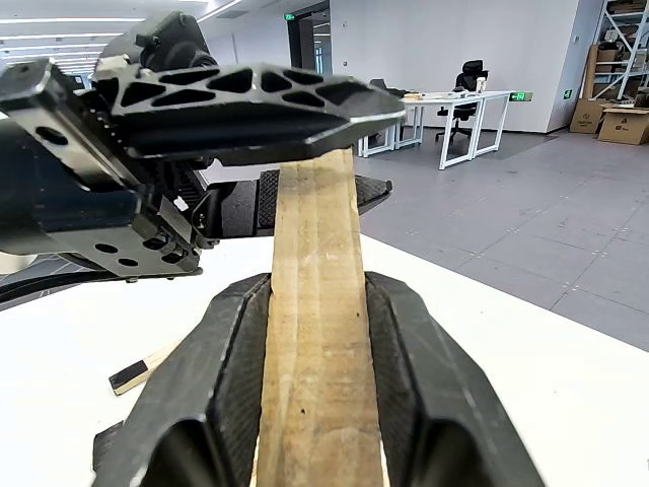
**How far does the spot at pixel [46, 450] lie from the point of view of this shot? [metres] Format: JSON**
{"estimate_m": 0.289}

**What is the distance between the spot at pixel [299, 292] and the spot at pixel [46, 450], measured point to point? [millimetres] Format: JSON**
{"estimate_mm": 361}

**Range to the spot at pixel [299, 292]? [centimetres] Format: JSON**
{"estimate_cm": 9.8}

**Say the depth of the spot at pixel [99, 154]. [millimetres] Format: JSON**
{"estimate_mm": 82}

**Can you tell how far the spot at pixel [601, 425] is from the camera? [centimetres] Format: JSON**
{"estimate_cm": 26.8}

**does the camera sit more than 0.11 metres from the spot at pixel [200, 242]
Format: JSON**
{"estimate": true}

